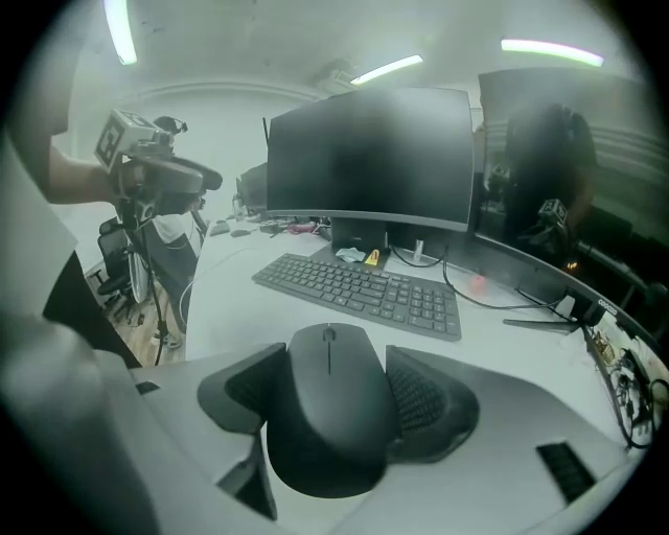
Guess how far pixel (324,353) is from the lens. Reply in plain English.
The depth at pixel (324,353) is 99 millimetres.
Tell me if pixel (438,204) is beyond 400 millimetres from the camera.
No
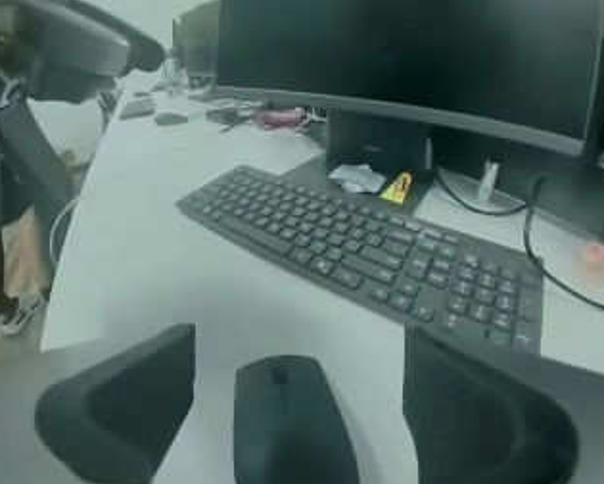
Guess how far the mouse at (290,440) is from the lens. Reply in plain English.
The depth at the mouse at (290,440) is 137 millimetres.
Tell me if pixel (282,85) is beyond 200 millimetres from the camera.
Yes
